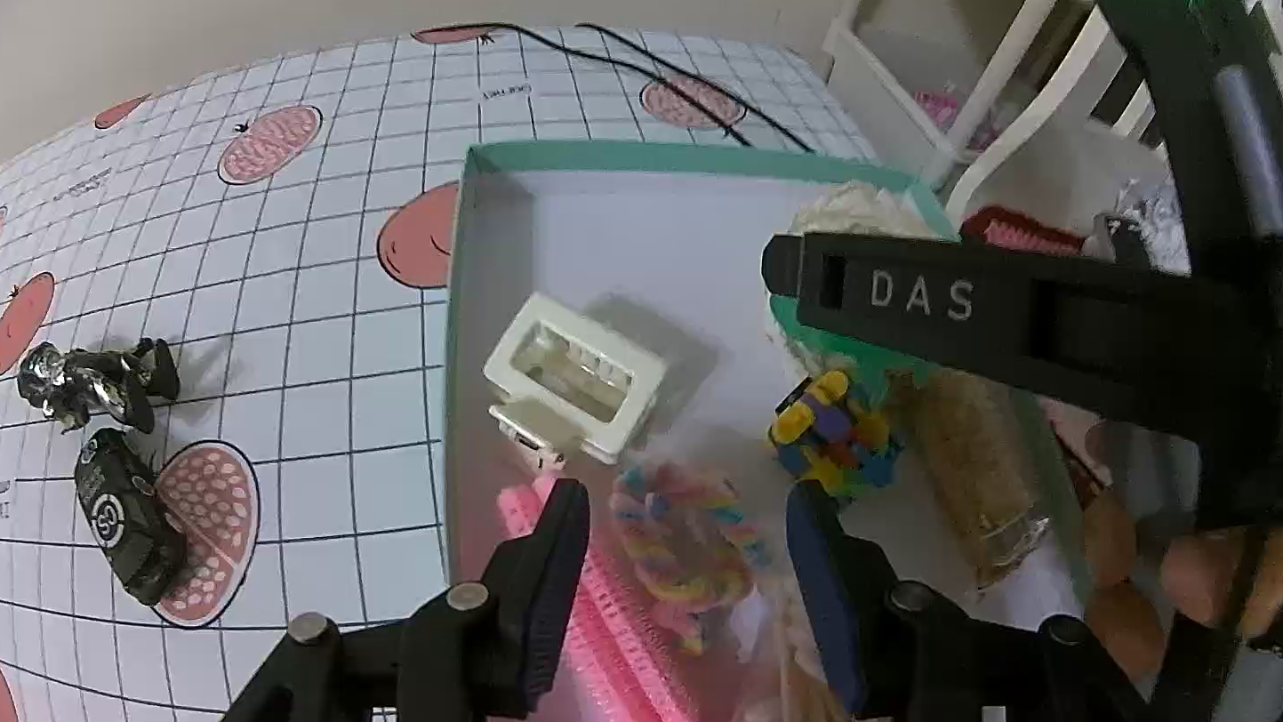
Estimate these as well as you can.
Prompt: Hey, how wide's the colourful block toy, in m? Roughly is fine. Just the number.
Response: 0.03

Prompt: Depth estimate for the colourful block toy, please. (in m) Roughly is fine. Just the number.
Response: 0.16

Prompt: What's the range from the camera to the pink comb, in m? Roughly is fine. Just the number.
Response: 0.13

